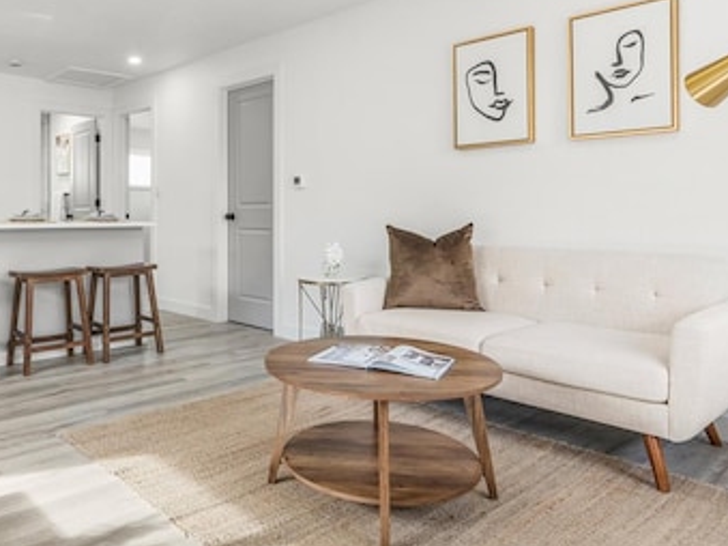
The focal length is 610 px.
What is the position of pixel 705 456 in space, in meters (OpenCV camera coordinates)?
(1.41, 0.76, 2.96)

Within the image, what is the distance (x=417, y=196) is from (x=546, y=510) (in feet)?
7.43

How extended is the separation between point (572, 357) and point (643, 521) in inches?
24.3

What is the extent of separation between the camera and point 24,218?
4.16 meters

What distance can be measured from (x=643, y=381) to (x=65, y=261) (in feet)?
11.8

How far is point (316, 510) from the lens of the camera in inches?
85.6

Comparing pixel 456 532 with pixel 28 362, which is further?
pixel 28 362

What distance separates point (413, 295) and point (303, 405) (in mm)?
856

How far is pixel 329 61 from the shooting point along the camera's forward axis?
4545mm

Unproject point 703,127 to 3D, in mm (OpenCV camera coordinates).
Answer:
(1547, -694, 3097)

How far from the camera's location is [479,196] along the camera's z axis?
3.86m

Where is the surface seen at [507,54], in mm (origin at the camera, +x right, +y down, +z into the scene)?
(819, -1290, 3658)

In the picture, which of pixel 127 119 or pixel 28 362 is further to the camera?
pixel 127 119

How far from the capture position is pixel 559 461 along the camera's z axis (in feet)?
9.12

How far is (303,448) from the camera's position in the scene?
7.72 feet

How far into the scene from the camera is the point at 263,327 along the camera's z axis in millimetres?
5346

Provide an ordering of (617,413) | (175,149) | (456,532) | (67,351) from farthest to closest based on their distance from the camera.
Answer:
(175,149) → (67,351) → (617,413) → (456,532)

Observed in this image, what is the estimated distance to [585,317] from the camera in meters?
3.28

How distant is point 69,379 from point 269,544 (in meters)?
2.23

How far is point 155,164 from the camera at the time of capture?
6.10 m

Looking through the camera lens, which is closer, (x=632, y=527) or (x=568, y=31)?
(x=632, y=527)

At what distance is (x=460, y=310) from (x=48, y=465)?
2.20m

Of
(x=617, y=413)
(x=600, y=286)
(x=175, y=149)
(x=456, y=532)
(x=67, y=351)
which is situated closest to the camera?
(x=456, y=532)
